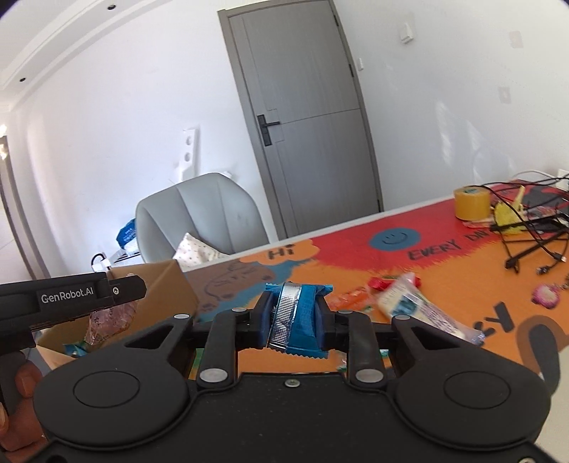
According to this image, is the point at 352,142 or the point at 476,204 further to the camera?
the point at 352,142

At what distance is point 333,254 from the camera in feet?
1.520

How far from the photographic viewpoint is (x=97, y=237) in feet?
6.322

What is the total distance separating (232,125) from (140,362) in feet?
6.285

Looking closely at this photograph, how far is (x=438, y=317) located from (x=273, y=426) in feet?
0.730

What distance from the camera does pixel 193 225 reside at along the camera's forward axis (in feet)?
3.113

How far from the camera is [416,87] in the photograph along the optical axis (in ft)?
3.390

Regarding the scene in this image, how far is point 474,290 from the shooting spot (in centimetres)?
27.3

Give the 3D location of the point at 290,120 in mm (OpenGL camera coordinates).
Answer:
(-18, 815, -1772)

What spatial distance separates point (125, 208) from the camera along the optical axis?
6.138ft

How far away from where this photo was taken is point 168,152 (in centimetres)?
176.3

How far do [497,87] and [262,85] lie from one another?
1.522 metres

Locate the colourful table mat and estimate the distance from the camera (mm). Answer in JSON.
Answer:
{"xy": [462, 270], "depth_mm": 316}

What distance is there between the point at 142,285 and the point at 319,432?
0.158m

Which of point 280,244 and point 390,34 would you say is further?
point 390,34

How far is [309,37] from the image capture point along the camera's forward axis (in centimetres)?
155.8

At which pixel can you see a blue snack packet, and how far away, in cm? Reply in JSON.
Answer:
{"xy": [301, 322], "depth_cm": 11.4}

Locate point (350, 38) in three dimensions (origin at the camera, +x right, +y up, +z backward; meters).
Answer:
(0.416, 1.416, -1.508)

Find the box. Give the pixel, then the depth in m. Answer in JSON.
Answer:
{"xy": [167, 284], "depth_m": 0.306}

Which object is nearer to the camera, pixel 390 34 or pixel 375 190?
pixel 390 34
